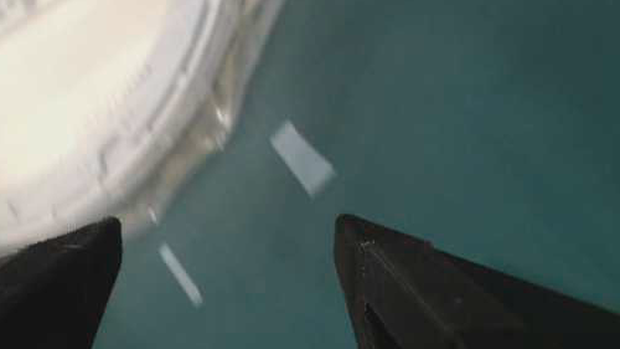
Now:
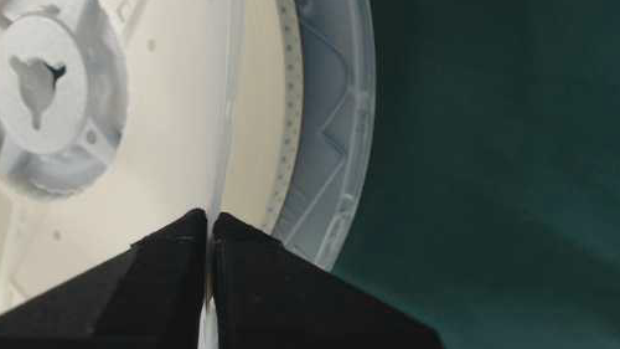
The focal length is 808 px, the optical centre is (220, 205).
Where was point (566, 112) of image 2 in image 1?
out of view
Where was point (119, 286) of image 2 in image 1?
on the gripper
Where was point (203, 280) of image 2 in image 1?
on the gripper
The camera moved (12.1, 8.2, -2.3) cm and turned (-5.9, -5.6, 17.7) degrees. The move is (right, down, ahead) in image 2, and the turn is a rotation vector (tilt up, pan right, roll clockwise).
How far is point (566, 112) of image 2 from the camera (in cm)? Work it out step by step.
Same point in image 1: out of view, so can't triangulate
Depth ~ 15.2 cm
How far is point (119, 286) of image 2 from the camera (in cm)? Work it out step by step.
Same point in image 1: it moves with the camera, so can't triangulate
Depth ~ 10.8 cm
